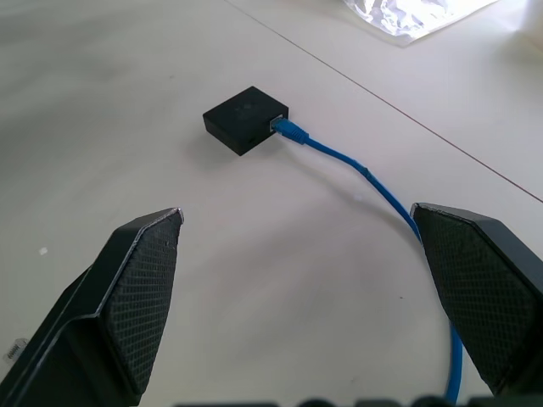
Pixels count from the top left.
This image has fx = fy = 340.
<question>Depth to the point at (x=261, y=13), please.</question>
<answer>Its depth is about 15.4 inches.</answer>
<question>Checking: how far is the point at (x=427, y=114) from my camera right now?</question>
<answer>I'd say 10.7 inches.</answer>
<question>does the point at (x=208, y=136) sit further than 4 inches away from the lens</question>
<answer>yes</answer>
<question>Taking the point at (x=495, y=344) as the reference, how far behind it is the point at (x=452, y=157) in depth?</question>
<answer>That's about 6.9 inches.</answer>
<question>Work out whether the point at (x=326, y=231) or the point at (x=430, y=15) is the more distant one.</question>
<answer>The point at (x=430, y=15) is more distant.</answer>
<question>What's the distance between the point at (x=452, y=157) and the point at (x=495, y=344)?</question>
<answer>The distance is about 8.1 inches.</answer>
